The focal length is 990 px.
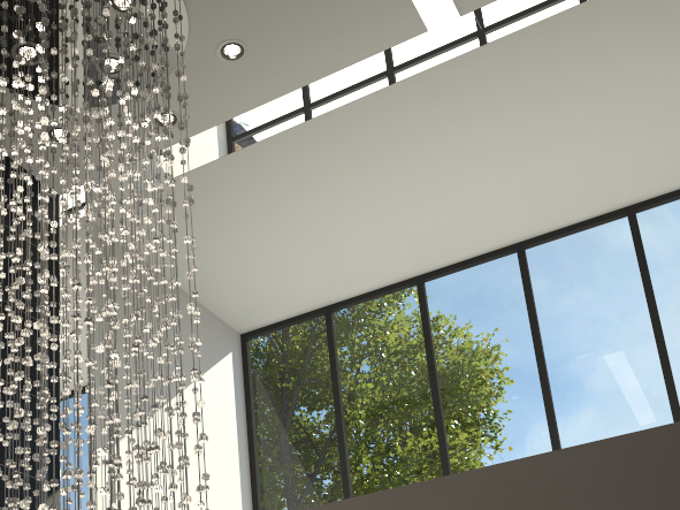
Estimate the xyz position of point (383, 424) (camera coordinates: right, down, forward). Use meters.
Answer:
(0.38, 1.40, 8.29)

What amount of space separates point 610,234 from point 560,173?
2.62ft

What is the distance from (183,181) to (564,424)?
12.6 feet

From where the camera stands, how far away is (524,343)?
8.10 meters

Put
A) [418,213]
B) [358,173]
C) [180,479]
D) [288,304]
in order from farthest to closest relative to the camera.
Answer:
1. [288,304]
2. [418,213]
3. [358,173]
4. [180,479]

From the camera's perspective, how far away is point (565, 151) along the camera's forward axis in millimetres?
7560

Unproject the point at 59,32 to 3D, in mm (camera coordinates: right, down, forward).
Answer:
(-1621, -1250, 6016)

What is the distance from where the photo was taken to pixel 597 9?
21.2 feet

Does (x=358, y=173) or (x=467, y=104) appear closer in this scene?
(x=467, y=104)

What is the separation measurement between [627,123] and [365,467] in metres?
3.21

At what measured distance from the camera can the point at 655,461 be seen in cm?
494

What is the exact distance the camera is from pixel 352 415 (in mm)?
8455

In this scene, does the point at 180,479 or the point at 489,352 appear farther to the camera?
the point at 489,352

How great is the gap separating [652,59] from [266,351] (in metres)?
4.01

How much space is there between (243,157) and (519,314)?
8.62ft

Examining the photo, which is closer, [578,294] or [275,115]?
[275,115]

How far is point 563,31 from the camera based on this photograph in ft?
21.5

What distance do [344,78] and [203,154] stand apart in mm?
1127

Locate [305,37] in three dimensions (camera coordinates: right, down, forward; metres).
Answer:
(-0.22, -1.24, 6.32)

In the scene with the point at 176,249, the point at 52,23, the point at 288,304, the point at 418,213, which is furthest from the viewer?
the point at 288,304

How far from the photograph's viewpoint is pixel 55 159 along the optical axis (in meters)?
6.93

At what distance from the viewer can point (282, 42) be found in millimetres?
6322

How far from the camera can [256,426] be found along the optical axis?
882 centimetres
